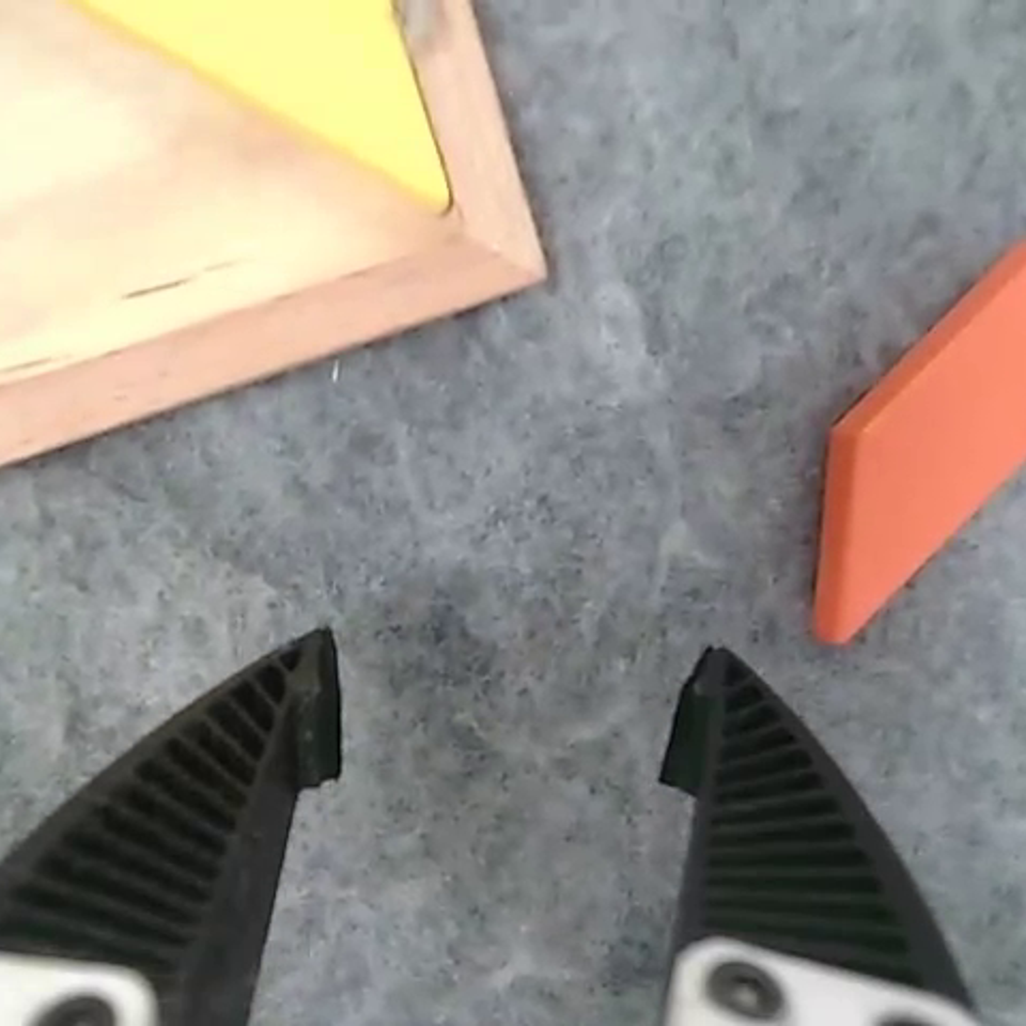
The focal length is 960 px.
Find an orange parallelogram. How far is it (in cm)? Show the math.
Pixel: (937, 441)
Endpoints: (880, 377), (995, 489)
Apparent size = √((995 − 880)² + (489 − 377)²) = 161 px
Actual size ≈ 2.7 cm
Depth = focal length × actual size / apparent size = 960 × 2.7 / 161 = 16.1 cm
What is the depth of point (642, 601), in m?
0.16
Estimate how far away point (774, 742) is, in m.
0.11
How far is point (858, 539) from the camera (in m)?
0.16
